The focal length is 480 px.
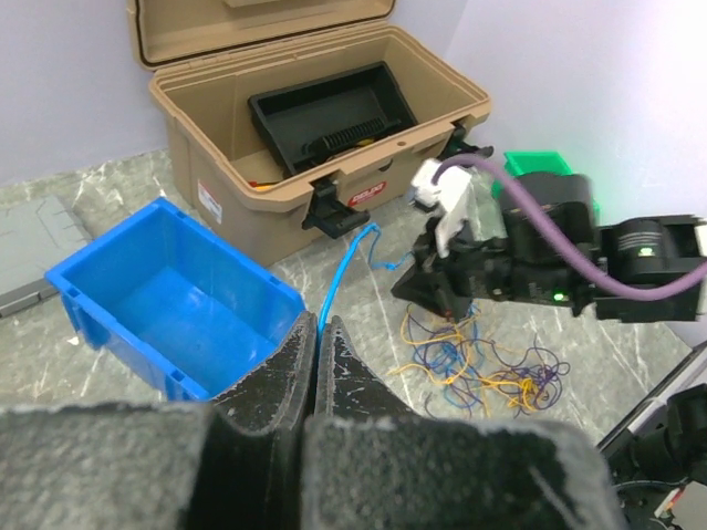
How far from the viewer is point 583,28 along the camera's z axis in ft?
2.50

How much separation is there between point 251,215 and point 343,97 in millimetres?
359

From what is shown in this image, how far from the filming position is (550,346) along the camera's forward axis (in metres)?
0.70

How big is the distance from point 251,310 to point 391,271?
0.23m

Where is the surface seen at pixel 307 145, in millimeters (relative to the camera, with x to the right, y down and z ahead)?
(-72, -185, 741)

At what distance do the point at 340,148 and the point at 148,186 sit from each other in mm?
289

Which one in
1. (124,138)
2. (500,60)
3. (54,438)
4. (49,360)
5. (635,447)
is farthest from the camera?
(500,60)

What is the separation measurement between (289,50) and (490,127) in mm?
470

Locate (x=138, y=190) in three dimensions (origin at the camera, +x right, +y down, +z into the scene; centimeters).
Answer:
(-31.2, -10.8, 68.7)

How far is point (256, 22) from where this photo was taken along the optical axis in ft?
2.18

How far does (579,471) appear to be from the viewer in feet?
0.10

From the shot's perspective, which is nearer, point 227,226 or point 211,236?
point 211,236

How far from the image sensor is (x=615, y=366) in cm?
70.6

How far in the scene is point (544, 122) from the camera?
875 millimetres

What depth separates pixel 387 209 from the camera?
78.6 centimetres

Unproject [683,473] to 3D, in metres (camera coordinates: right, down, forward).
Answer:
(0.370, 0.233, 0.536)

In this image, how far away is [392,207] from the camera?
0.79 m

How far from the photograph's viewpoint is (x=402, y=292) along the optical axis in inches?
21.31

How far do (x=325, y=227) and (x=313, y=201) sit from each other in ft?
0.11

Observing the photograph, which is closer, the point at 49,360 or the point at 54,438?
the point at 54,438

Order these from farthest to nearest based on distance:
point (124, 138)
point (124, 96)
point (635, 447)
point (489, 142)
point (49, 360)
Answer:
point (489, 142)
point (124, 138)
point (124, 96)
point (635, 447)
point (49, 360)

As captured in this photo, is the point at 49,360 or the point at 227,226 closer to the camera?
the point at 49,360

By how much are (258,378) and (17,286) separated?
54.1 cm
